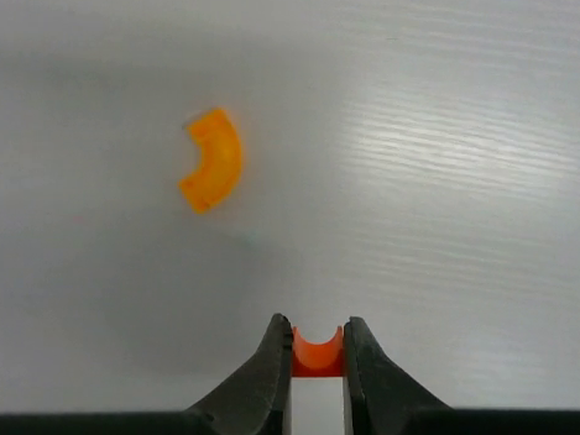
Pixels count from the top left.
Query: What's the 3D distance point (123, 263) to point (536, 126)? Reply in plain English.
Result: Straight line: 0.187 m.
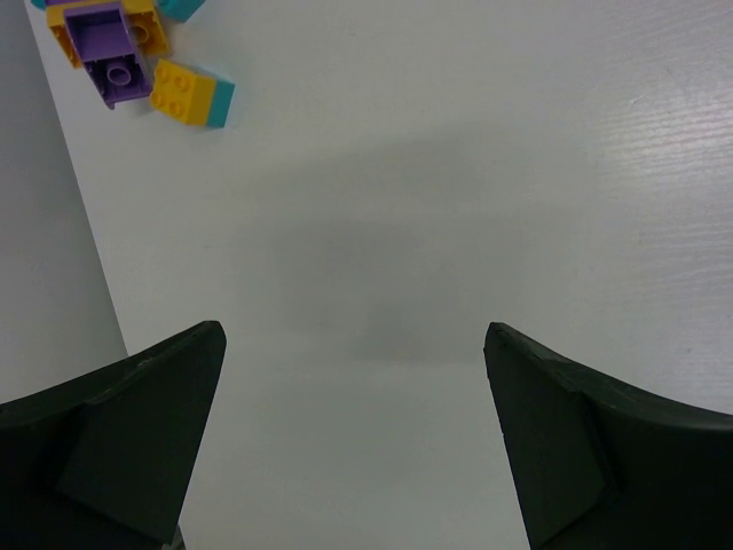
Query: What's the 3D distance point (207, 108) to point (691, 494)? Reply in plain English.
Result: Straight line: 0.314 m.
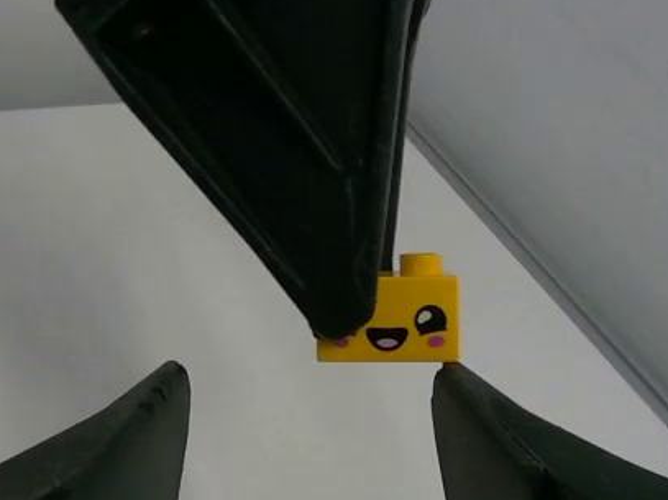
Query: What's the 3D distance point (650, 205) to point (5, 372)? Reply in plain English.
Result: Straight line: 0.552 m.
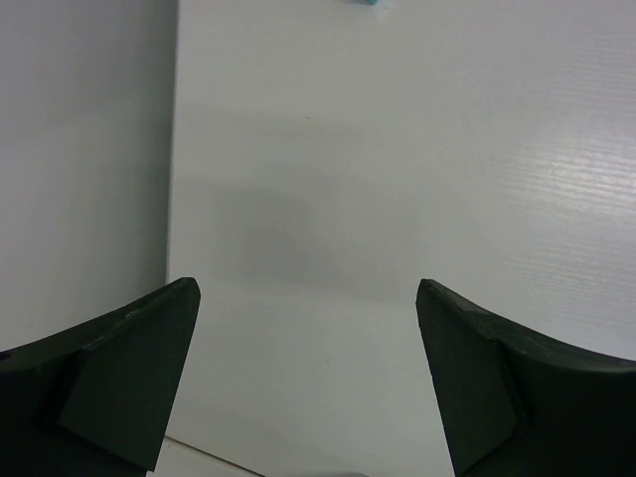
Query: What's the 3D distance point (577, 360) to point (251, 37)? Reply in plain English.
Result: Straight line: 0.324 m.
